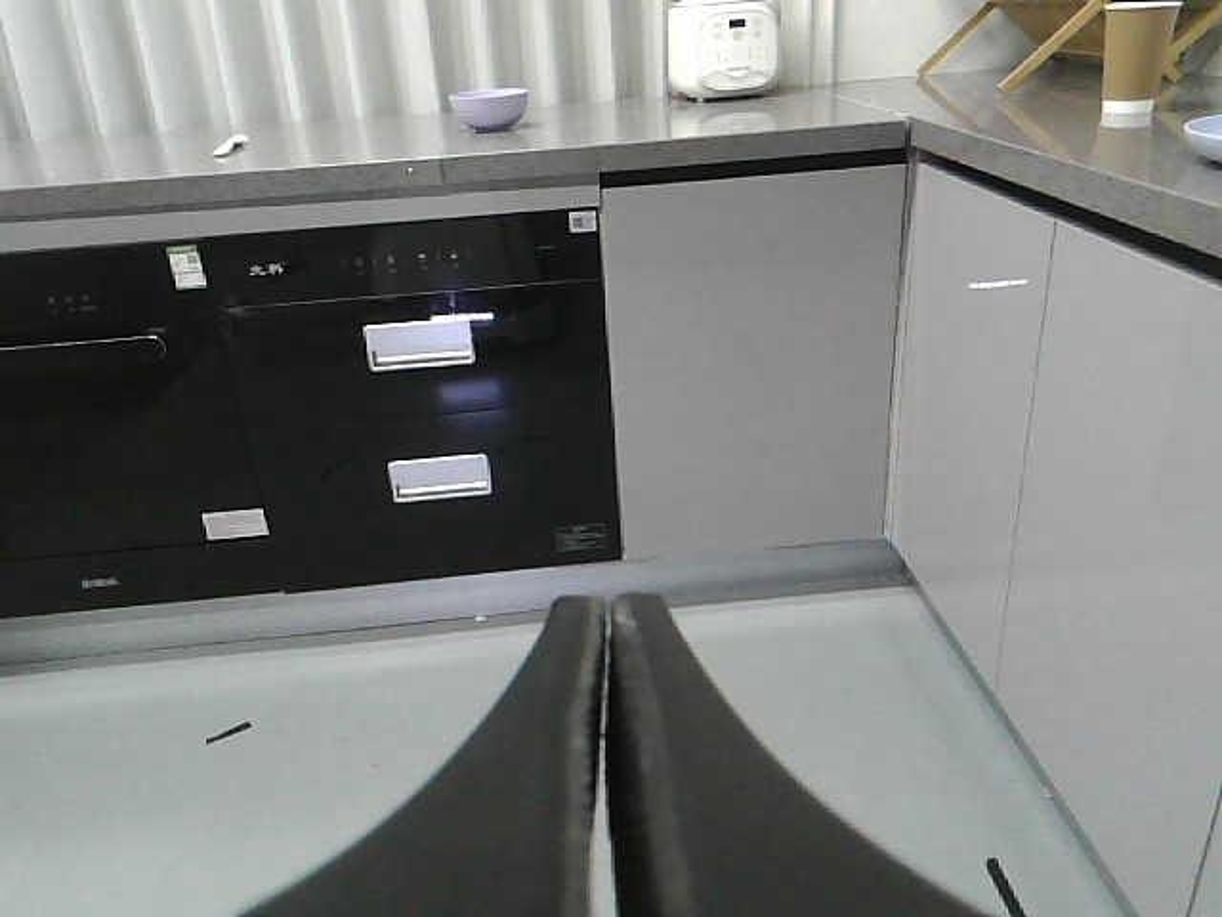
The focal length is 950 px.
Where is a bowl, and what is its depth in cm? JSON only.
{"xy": [491, 107], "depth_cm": 153.1}
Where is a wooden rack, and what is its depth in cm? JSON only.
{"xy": [1056, 39], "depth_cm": 146.6}
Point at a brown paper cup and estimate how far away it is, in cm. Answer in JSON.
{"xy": [1140, 63], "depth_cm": 121.7}
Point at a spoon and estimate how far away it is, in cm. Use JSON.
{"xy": [231, 144], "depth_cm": 156.5}
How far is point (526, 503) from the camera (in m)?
1.608
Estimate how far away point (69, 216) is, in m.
1.358
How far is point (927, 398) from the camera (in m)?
1.431
